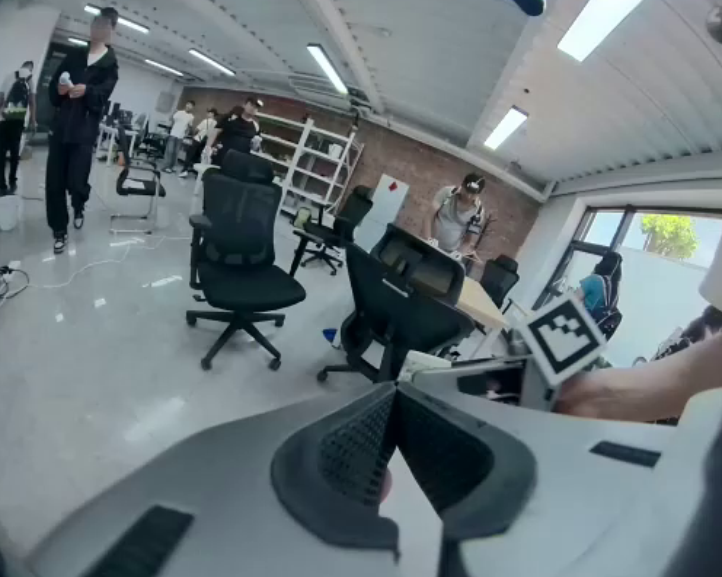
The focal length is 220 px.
What distance separates the spot at pixel (421, 105) from the camera?
3.21 metres.
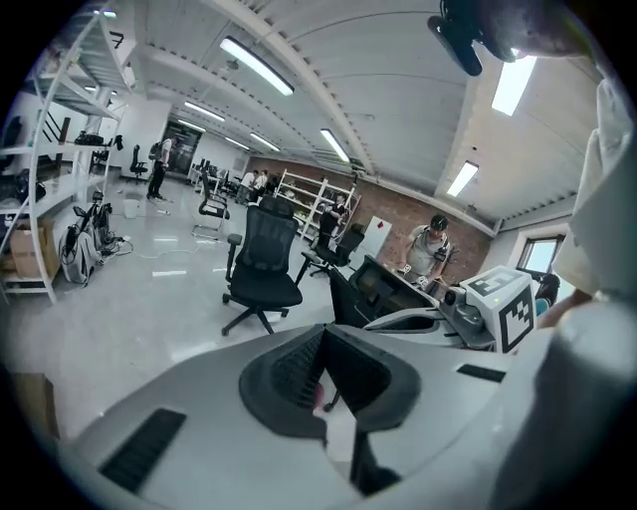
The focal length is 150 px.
What distance separates the spot at pixel (192, 279) from the camera?
1.29 metres.
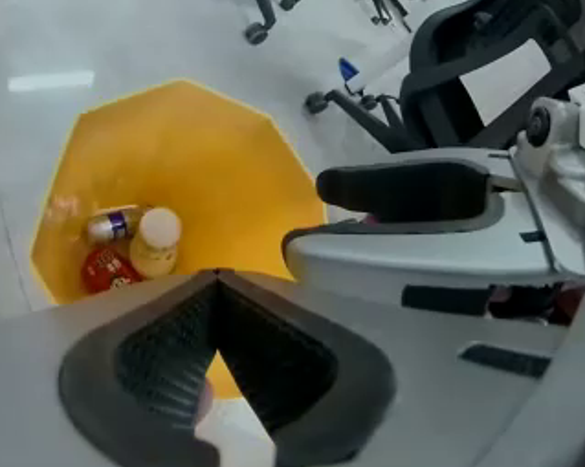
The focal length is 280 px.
What distance separates the spot at pixel (151, 255) from the camera?
0.34 metres.
